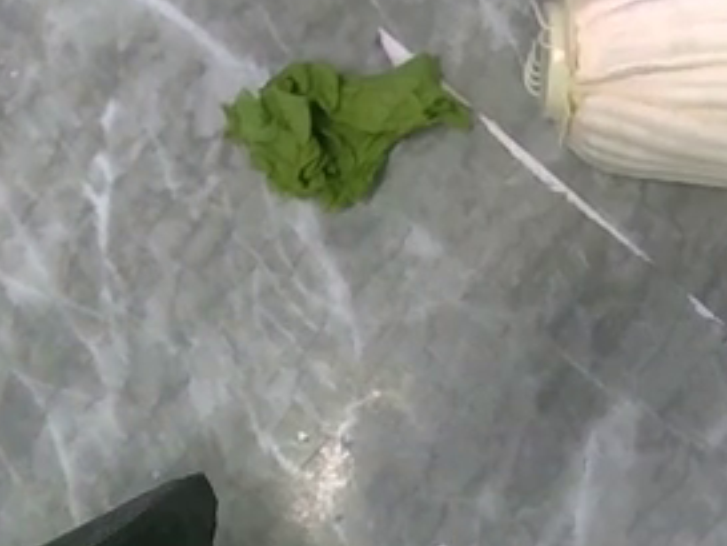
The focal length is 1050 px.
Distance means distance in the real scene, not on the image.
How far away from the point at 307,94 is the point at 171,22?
0.048m

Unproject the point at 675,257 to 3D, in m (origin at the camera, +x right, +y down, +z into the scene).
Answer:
(0.088, -0.005, 0.289)

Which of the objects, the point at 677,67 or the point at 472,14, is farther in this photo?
the point at 472,14

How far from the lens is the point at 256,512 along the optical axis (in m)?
0.296

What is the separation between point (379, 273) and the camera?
0.299 m

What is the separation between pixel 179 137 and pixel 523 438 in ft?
0.420

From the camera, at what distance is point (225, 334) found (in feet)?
0.991

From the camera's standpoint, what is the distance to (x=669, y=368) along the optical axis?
28.6 centimetres

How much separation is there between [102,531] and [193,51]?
210mm

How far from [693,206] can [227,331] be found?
136mm

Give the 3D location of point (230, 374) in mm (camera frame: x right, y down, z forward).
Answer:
(-36, 29, 301)

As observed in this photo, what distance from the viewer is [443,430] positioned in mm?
292

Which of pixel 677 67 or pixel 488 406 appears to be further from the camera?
pixel 488 406

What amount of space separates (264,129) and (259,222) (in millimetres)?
27

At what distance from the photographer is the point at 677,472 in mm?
282

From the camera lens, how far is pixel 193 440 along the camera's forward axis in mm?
300

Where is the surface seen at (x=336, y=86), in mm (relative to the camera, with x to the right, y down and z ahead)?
(-6, -50, 295)

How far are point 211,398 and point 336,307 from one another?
0.142 feet

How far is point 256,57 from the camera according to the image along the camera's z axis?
0.309m

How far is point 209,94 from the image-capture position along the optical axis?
1.017ft
